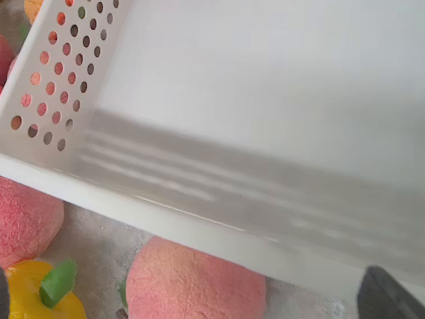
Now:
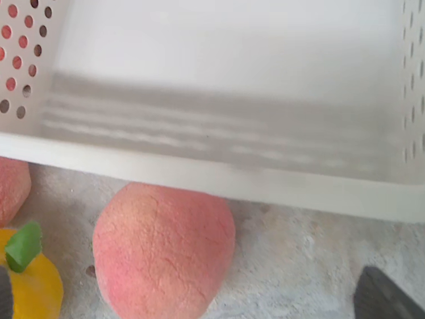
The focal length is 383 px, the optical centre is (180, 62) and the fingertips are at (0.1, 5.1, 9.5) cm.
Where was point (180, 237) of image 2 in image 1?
[215, 292]
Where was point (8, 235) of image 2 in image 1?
[45, 270]
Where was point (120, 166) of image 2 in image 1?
[154, 221]
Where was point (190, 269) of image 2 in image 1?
out of view
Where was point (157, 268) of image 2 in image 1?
out of view
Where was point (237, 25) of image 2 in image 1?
[277, 86]
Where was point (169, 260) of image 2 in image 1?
[204, 314]
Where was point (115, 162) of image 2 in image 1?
[150, 216]
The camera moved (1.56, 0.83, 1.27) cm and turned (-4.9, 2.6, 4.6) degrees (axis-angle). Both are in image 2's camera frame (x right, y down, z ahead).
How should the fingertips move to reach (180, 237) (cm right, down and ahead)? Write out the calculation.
In image 1: (215, 292)
Lens distortion: small
Without the rotation = (215, 292) rotated by (4.9, -2.6, -4.6) degrees = (213, 246)
Shift in x = 213 - 180 = 33 px
Pixels from centre = 213 - 180 = 33 px
Depth = (focal length * move right - pixels from centre * move ahead) / shift = (383 * 1.56 - 33 * 1.27) / 33 = (597.48 - 41.91) / 33 = 555.57 / 33 = 16.8 cm
Right of the camera ~ 0.0 cm
Down from the camera ~ 7.1 cm
Offset = (right, down, depth) - fingertips = (0.0, 7.1, 16.8) - (0.1, 5.1, 9.5) = (-0.1, 2.0, 7.3) cm
If I closed now, would that point be between the fingertips? no
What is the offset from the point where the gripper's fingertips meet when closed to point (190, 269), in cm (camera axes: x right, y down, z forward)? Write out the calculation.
In image 1: out of view, so can't triangulate
Depth ~ 17.2 cm
Right of the camera ~ 0.4 cm
Down from the camera ~ 8.7 cm
Offset = (right, down, depth) - fingertips = (0.4, 8.7, 17.2) - (0.1, 5.1, 9.5) = (0.3, 3.6, 7.7) cm
If I closed now, would that point be between the fingertips? no
